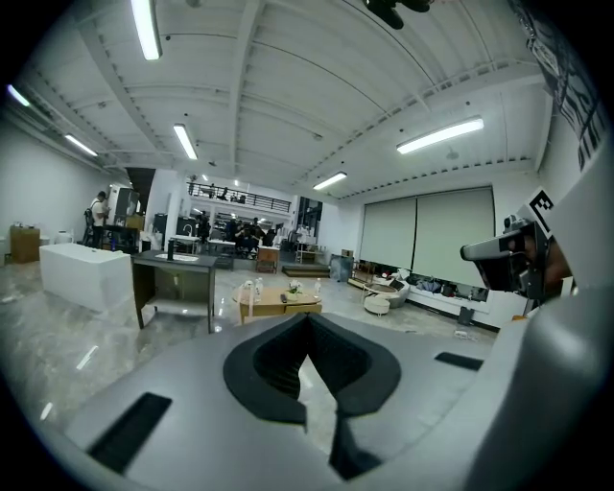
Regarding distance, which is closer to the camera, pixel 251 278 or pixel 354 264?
pixel 251 278

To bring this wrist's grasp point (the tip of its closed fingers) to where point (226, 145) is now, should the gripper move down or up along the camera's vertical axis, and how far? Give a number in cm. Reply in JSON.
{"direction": "up", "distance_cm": 212.9}

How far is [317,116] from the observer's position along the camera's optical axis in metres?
1.672

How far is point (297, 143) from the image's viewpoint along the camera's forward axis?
7.792 feet

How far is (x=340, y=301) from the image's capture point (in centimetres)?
272.1

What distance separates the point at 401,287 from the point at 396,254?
1.068m

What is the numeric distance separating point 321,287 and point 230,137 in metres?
3.699

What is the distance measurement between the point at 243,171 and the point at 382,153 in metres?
3.578

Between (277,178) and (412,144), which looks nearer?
(412,144)

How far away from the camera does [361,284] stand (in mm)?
3756

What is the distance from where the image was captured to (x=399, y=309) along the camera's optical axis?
2.449 m

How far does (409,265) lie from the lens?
308.4 cm

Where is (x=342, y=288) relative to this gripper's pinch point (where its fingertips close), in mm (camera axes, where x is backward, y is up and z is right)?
(-3548, -1125, 961)

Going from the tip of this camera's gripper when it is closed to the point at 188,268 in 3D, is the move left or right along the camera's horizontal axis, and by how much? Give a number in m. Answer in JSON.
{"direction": "left", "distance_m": 1.030}

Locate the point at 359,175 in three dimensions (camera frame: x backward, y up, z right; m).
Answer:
(-3.262, 1.706, 1.337)

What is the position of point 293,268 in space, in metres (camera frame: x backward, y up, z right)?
(-4.511, -0.803, -0.385)

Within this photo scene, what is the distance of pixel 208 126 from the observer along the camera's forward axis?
1.834 meters

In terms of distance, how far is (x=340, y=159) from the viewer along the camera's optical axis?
2.683 m

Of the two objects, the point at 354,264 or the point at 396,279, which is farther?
the point at 354,264

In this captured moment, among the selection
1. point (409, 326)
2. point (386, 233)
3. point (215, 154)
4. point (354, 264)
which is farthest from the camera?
point (354, 264)

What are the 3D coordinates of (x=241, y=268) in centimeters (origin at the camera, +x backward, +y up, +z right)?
(-410.0, -73.4, -192.0)

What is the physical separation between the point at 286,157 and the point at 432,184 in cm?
333.7

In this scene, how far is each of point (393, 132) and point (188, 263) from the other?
304.7 centimetres

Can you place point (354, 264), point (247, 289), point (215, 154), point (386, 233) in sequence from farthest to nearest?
1. point (354, 264)
2. point (386, 233)
3. point (215, 154)
4. point (247, 289)

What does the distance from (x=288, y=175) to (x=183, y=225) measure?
3291 mm

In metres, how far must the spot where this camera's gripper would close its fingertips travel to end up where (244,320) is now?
1.428

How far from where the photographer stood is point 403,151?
1.581 metres
